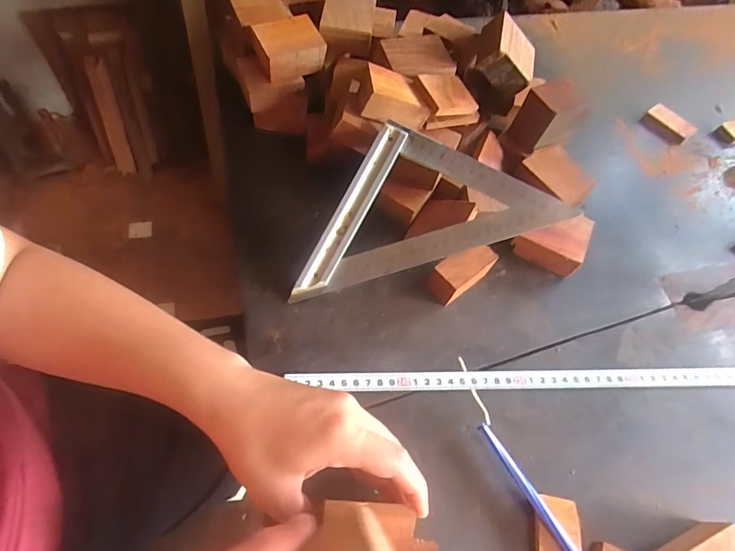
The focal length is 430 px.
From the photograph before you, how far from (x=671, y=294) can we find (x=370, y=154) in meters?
0.321

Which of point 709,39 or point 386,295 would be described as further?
point 709,39

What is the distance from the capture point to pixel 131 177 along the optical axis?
136.0 centimetres

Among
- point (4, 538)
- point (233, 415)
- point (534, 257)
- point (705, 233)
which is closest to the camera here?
point (233, 415)

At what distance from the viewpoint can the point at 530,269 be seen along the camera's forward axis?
441mm

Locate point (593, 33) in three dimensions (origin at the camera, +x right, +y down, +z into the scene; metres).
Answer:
(0.312, -0.336, 0.629)

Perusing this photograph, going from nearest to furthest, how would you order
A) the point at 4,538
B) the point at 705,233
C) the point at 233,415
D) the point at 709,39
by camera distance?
the point at 233,415 → the point at 4,538 → the point at 705,233 → the point at 709,39

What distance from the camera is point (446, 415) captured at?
0.358 m

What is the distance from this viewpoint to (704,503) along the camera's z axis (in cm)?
35.3

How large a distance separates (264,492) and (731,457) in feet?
1.224

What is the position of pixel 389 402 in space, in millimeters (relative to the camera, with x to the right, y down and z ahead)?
(17, 103, 356)

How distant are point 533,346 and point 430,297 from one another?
9.9cm

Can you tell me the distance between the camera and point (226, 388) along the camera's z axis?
27.3 centimetres

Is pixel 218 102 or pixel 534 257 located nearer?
pixel 534 257

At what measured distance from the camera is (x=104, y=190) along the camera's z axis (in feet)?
4.490

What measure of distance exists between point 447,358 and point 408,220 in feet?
0.447

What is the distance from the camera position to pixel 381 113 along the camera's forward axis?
40.0cm

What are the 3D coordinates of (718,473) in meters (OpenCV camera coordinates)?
(0.277, 0.157, 0.367)

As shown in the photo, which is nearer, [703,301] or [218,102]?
[703,301]

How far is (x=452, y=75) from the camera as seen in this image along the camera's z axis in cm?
42.9

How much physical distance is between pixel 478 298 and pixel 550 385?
0.310 feet

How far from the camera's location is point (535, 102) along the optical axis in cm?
44.4

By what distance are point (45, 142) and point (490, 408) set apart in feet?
4.959
